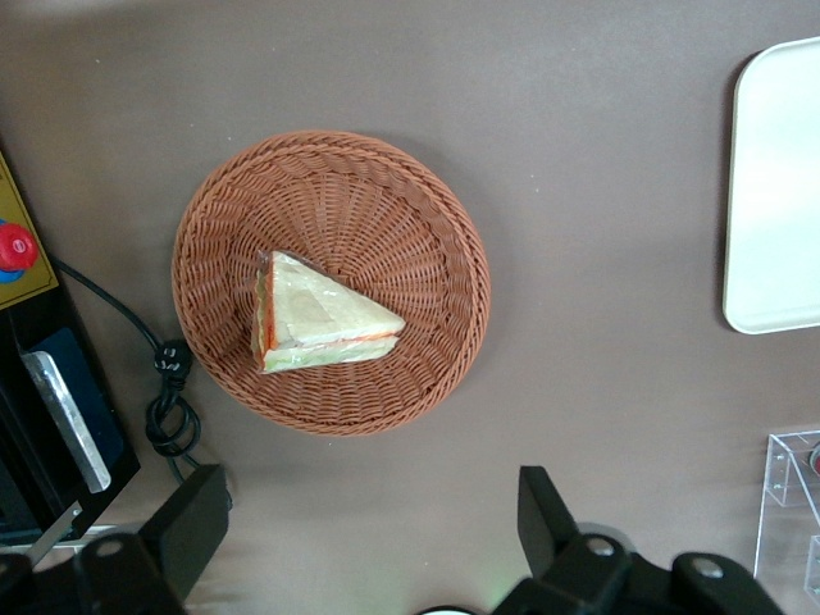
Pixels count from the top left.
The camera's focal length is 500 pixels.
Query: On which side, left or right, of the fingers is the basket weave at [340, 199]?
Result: left
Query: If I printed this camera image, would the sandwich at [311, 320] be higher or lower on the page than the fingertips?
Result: higher
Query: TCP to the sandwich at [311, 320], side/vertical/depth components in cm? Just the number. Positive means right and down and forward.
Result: [-7.1, -0.4, 25.6]
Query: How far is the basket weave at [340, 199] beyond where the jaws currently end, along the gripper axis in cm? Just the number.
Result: 32.0
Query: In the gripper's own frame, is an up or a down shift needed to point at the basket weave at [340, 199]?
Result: up
